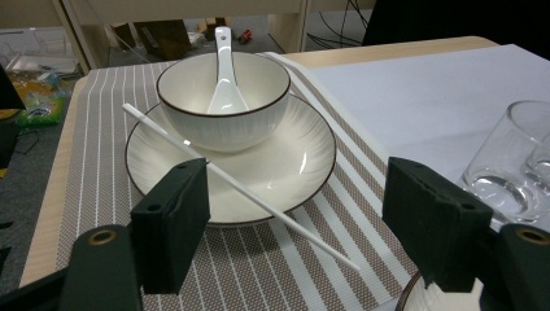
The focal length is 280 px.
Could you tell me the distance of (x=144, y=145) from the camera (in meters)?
0.25

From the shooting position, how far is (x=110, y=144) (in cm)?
28.5

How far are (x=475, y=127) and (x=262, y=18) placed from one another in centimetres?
242.6

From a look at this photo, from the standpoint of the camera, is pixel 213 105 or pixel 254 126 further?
pixel 213 105

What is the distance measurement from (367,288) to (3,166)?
4.651 feet

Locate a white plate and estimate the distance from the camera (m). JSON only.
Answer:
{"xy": [286, 170], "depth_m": 0.260}

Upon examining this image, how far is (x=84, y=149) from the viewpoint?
0.28 metres

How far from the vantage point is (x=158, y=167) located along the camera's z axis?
25.0cm

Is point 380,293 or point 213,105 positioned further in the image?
point 213,105

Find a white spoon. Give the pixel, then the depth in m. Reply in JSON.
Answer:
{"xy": [227, 80], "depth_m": 0.276}

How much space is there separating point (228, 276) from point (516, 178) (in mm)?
229

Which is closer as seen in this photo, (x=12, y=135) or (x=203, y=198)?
(x=203, y=198)

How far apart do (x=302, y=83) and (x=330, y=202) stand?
0.20m

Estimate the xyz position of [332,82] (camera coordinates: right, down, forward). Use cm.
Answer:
(8.2, -10.3, 39.4)

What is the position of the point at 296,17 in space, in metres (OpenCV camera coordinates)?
(0.137, -0.856, 1.730)

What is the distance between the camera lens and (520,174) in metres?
0.21

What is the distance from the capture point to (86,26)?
4.656ft

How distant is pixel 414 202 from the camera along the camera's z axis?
0.269ft

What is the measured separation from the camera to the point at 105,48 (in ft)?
5.71
